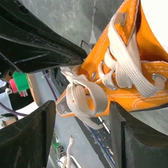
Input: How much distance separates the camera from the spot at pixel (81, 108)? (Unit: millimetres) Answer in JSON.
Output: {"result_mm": 169}
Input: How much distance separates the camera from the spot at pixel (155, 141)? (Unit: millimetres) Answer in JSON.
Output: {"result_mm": 66}
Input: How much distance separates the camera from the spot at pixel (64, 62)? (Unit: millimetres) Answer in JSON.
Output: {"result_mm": 220}
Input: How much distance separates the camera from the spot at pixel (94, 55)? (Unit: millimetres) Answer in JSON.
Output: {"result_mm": 173}
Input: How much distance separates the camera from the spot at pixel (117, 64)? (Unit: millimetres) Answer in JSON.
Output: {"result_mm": 134}
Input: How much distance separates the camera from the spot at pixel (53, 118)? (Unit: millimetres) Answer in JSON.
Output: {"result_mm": 143}
